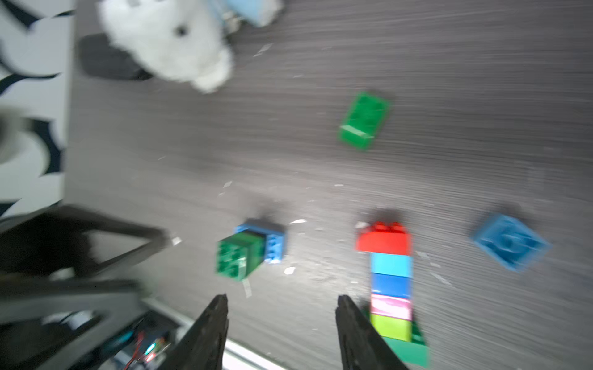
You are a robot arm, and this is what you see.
Turning the picture a quarter turn counterclockwise, is the blue brick seen at column 505, row 238 then above or below the bright green brick seen at column 394, row 328?
above

In Hebrew reading order, which of the bright green brick seen at column 394, row 328 or the blue brick seen at column 505, row 238 would be read first?
the blue brick

Sorting the blue brick seen at column 505, row 238 and the bright green brick seen at column 394, row 328 by pixel row counted from the top, smallest first, which ends up first in the list: the blue brick seen at column 505, row 238 or the bright green brick seen at column 394, row 328?
the blue brick

